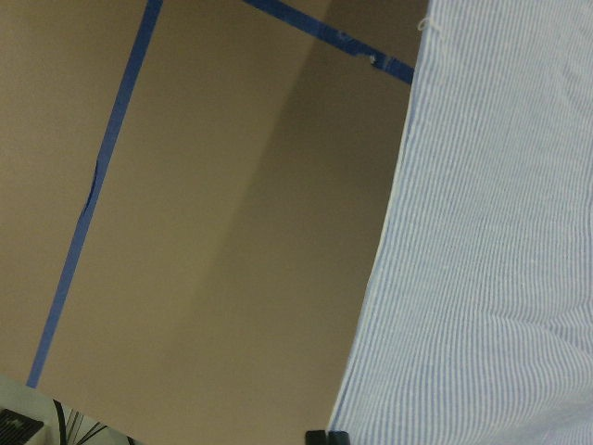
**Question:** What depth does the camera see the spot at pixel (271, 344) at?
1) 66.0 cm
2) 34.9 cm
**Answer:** 2

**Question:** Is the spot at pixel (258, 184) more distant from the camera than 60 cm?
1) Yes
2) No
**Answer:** 2

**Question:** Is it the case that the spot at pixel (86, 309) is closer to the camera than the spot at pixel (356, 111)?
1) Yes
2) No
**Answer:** 2

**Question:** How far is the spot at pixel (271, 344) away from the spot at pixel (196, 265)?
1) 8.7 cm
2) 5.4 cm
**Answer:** 1

